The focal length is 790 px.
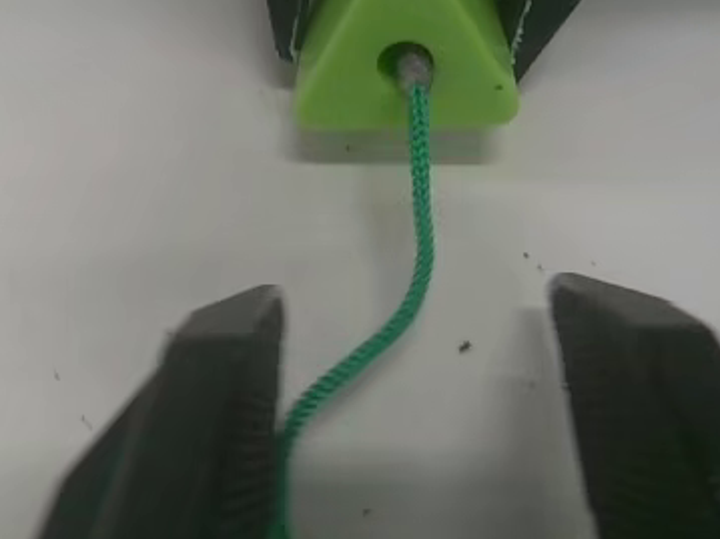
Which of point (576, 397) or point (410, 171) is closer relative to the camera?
point (576, 397)

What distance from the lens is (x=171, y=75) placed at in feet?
0.404

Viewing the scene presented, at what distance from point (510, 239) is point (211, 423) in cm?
6.0

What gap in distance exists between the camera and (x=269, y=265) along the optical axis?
0.361ft

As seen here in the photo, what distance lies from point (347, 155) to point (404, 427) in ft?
0.138

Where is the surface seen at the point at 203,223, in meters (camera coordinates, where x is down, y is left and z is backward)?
(-0.007, 0.023, -0.114)

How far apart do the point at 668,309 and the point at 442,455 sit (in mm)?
34

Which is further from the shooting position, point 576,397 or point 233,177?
point 233,177

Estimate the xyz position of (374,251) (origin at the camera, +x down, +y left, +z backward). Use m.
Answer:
(-0.003, -0.002, -0.113)

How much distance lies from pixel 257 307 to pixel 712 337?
0.045 m

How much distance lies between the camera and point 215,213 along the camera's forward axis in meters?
0.115

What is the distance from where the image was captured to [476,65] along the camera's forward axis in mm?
102

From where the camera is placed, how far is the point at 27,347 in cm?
10.8

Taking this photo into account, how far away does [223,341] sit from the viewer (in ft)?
0.246

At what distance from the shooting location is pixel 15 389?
0.345 ft

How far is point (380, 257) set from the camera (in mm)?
112

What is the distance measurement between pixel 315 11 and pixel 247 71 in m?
0.018

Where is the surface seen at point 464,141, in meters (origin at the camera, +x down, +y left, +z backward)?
(-0.020, -0.016, -0.120)

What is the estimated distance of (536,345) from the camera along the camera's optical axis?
10.7 cm

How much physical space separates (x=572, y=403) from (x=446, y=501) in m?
0.022
